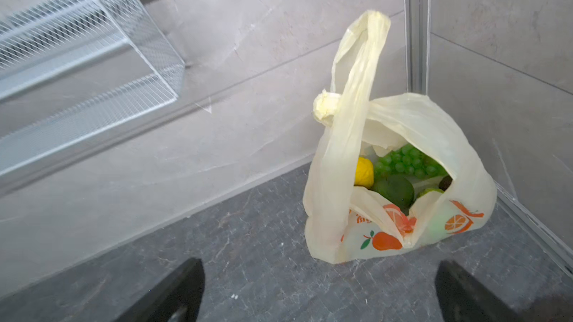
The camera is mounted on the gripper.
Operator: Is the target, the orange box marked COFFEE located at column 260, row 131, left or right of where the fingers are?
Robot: orange box marked COFFEE not visible
Operator: Suppose you drive the end effector forward by 4 centimeters. Would you still come up short of the plastic bag located at column 452, row 144?
Robot: yes
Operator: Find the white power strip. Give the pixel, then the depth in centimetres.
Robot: not visible
